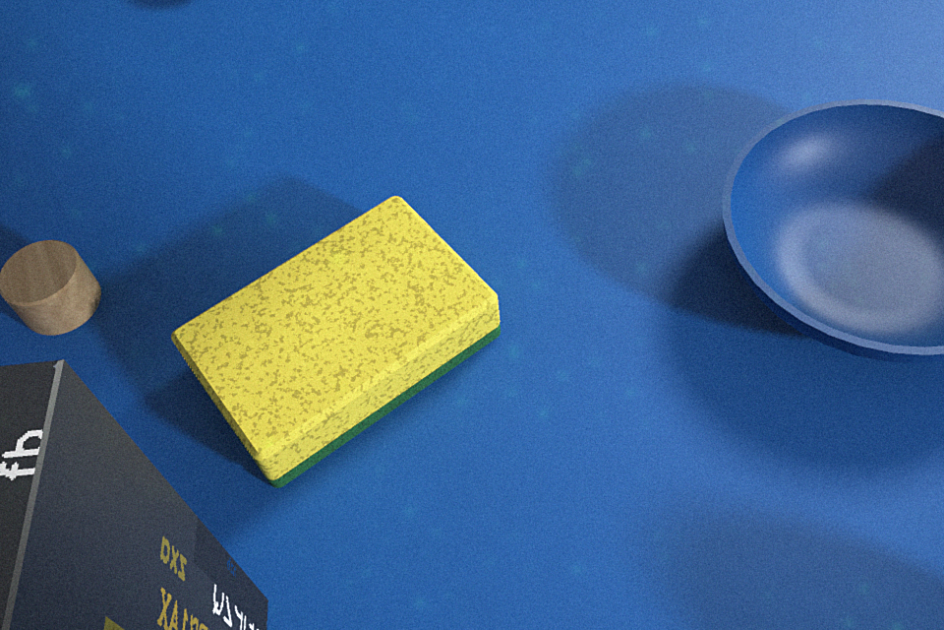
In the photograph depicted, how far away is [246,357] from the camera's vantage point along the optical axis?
13.01 inches

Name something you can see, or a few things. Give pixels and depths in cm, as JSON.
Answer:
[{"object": "bowl", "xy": [846, 225], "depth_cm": 36.9}]

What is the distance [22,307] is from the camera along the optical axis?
357 mm

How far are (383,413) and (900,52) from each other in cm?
28.8

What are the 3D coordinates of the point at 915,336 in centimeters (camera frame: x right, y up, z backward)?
(16.0, -0.8, -33.6)

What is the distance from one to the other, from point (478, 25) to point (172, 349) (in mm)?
218

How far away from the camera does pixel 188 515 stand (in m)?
0.240

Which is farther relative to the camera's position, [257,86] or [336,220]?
[257,86]

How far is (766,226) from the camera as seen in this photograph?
36.7cm

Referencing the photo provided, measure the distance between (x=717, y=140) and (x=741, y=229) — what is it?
0.212 feet

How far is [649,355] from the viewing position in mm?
348

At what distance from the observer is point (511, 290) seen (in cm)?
36.9

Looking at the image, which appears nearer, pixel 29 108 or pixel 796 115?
pixel 796 115

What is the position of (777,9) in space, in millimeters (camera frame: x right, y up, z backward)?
(146, 146, -449)

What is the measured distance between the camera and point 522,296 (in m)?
0.367

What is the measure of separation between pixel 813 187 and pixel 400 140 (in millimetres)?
177

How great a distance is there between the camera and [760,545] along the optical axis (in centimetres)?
30.5

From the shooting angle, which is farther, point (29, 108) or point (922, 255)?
point (29, 108)
